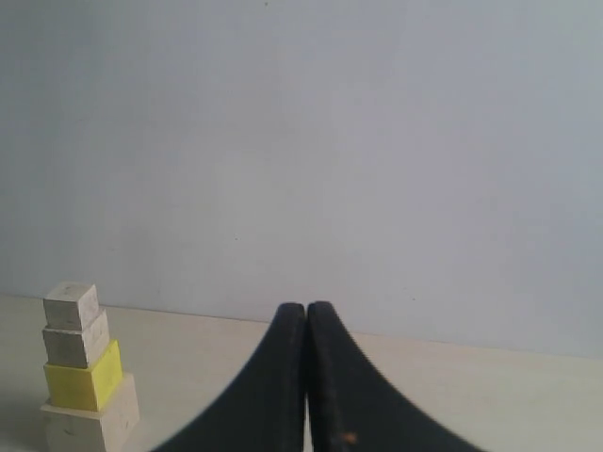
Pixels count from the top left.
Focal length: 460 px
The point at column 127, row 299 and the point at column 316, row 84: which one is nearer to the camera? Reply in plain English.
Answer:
The point at column 316, row 84 is the nearer one.
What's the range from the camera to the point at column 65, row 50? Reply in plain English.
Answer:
71.3 centimeters, roughly.
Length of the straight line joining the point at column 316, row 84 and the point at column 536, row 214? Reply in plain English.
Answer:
I get 37.2 centimeters.
